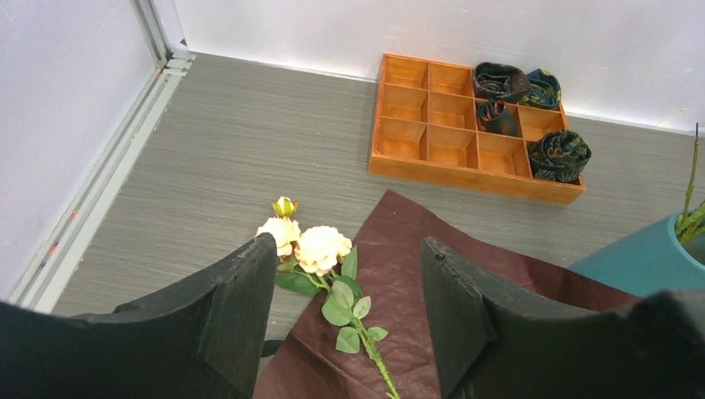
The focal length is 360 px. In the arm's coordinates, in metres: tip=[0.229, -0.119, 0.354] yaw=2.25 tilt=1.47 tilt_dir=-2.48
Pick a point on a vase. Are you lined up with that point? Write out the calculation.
Vase: at (644, 263)
Where the gripper would land if it went straight down: (311, 370)
Gap right in the image: about 0.317 m
Gap up in the image: about 0.077 m
Image right, in the arm's axes = (cos(yaw), sin(yaw)) = (cos(2.25), sin(2.25)) = (-0.628, 0.778)
Image up, in the arm's axes = (-sin(yaw), cos(yaw)) = (-0.778, -0.628)
Move = gap right * image right + gap up * image up = 0.317 * (-0.628, 0.778) + 0.077 * (-0.778, -0.628) = (-0.259, 0.198) m
New position = tip + move = (0.229, -0.119) + (-0.259, 0.198) = (-0.030, 0.079) m
Distance to move = sqrt((-0.259)^2 + 0.198^2) = 0.326 m
Lined up (within 0.02 m)? 0.326 >= 0.02, so no
